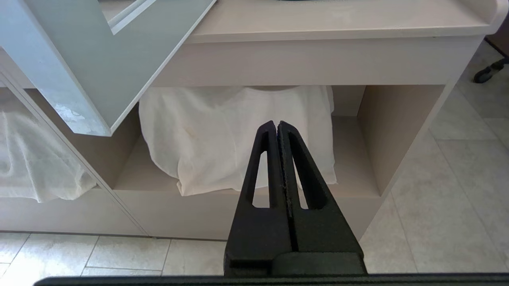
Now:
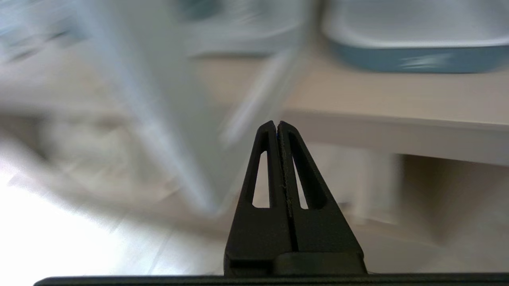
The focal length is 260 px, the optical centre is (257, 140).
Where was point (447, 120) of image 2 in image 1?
[374, 28]
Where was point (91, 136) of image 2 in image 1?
out of view
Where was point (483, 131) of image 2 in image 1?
[407, 38]
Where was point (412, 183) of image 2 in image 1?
[348, 143]
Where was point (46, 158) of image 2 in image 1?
out of view
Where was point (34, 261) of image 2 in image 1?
out of view
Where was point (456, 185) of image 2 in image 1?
[387, 132]
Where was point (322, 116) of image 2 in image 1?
[246, 41]
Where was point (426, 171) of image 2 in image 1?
[359, 130]
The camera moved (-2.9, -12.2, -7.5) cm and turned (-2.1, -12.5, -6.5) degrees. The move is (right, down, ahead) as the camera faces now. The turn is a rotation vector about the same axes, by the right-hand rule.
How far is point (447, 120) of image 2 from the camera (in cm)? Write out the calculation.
Same point in image 1: (374, 28)
Lens distortion: small
Without the rotation = (374, 28) rotated by (2.1, 12.5, 6.5) degrees = (469, 19)
Shift in y = 19 - 120 = -101 px
Pixels from centre = 19 - 140 = -121 px
Depth = (focal length · move down - pixels from centre · move ahead) / shift = (260 · (-12.2) - (-121) · (-7.5)) / (-101) = (-3172 - 907.5) / (-101) = -4079.5 / (-101) = 40.4 cm
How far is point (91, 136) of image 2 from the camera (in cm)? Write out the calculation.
Same point in image 1: out of view, so can't triangulate
Estimated depth ≈ 107.4 cm
